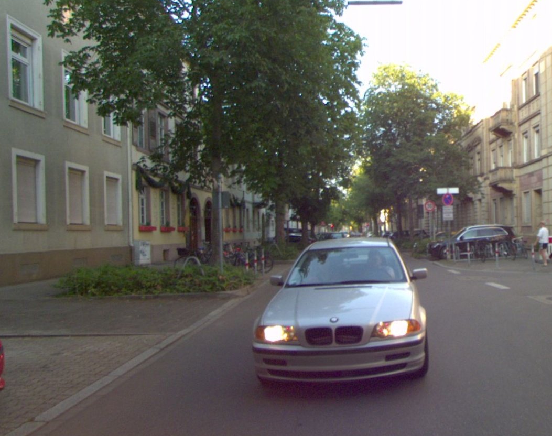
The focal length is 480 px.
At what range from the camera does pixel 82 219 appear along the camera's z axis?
19.2 metres

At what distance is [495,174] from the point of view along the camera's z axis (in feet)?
91.6

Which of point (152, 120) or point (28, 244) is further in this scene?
point (152, 120)

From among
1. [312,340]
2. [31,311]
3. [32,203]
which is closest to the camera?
[312,340]

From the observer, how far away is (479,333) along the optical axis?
6.71m

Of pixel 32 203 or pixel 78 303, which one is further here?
pixel 32 203

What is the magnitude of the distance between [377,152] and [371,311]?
3302 centimetres

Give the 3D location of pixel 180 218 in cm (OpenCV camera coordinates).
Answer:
(-485, 6, 2942)

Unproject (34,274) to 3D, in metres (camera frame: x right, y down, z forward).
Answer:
(-6.66, 1.69, 16.27)

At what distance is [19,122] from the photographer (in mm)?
15983

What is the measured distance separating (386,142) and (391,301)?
32.5 m

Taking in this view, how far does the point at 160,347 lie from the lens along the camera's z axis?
7.83 meters

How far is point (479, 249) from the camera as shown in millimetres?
19578

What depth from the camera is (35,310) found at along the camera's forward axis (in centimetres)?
1177

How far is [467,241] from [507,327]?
16352mm

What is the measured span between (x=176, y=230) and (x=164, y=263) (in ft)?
8.85

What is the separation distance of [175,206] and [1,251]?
1313cm

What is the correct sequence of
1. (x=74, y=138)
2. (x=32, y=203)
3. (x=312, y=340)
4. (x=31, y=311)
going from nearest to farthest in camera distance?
(x=312, y=340) < (x=31, y=311) < (x=32, y=203) < (x=74, y=138)

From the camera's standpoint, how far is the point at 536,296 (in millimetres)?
9705

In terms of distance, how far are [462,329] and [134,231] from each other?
18.2 metres

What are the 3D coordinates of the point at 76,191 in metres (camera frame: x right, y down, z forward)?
(-6.47, -0.91, 19.05)

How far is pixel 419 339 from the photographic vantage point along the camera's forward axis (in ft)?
14.4

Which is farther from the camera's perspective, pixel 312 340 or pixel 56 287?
pixel 56 287
